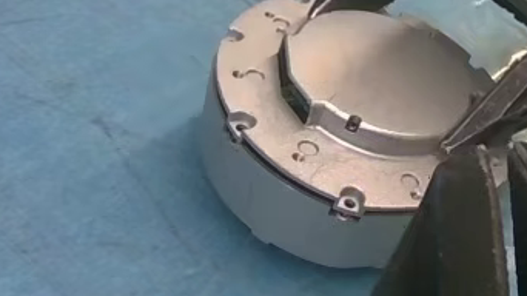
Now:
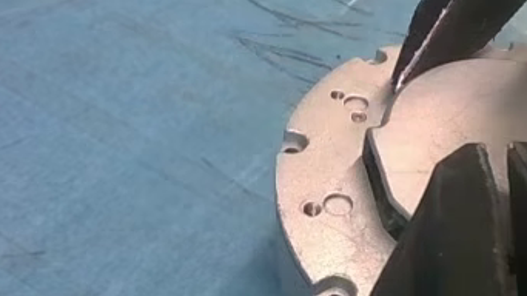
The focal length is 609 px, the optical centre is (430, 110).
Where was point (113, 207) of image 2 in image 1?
[124, 69]
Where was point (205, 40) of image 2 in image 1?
out of view
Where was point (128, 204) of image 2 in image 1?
[134, 69]
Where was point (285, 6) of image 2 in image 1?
out of view
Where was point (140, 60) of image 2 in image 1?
out of view
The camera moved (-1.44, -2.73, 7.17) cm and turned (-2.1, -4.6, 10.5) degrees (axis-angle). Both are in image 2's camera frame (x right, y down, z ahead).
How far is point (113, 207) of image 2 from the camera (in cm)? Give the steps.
Match in image 1: (124, 69)
Lens distortion: small
With the camera's turn undone = (124, 69) rotated by (2.1, 4.6, -10.5) degrees = (178, 99)
Disparity in y = 99 - 207 = -108 px
Pixels from centre = 99 - 110 = -11 px
Depth = (focal length × move down - pixels from centre × move ahead) / disparity = (609 × (-2.73) - (-11) × 7.17) / (-108) = (-1662.57 - (-78.87)) / (-108) = -1583.7 / (-108) = 14.7 cm
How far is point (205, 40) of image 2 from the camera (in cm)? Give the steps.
Match in image 1: out of view, so can't triangulate
Depth by eye ≈ 19.9 cm
